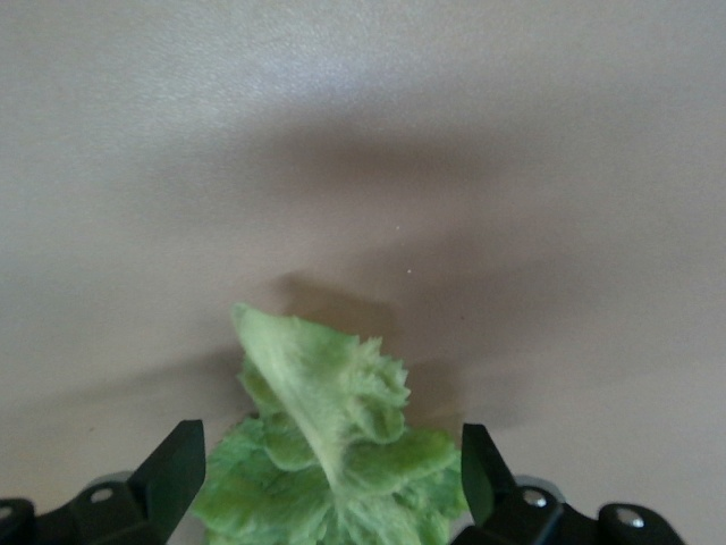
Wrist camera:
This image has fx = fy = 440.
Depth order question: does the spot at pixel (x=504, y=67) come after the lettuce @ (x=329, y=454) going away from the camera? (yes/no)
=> No
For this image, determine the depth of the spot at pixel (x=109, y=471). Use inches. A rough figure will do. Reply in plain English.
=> Measured from the camera, the spot at pixel (x=109, y=471) is 7 inches away.
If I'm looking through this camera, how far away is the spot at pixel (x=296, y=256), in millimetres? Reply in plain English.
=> The camera is separated from the spot at pixel (x=296, y=256) by 157 millimetres.
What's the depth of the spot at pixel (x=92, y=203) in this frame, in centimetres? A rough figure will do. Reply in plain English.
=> Seen from the camera, the spot at pixel (x=92, y=203) lies at a depth of 15 centimetres.
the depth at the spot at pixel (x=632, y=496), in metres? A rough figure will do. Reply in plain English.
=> The camera is separated from the spot at pixel (x=632, y=496) by 0.20 metres.
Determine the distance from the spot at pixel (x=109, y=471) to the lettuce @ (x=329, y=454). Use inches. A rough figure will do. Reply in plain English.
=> The straight-line distance between the spot at pixel (x=109, y=471) and the lettuce @ (x=329, y=454) is 4 inches.
